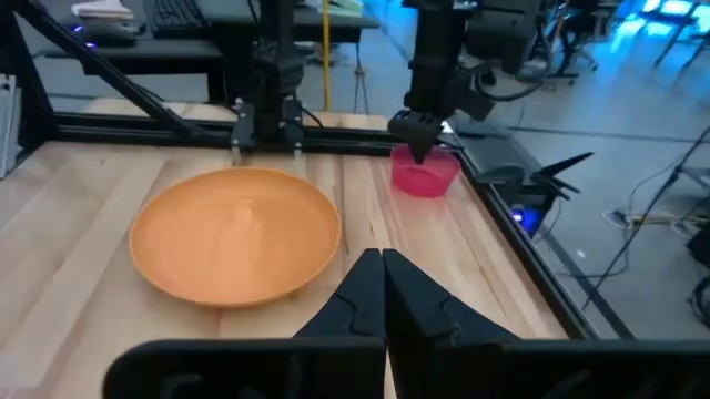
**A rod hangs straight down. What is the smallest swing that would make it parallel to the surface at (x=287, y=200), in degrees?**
approx. 68°

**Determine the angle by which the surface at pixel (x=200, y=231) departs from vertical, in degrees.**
approx. 87°

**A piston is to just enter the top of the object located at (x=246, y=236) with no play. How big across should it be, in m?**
approx. 0.23 metres

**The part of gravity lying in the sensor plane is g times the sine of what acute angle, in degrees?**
approx. 54°

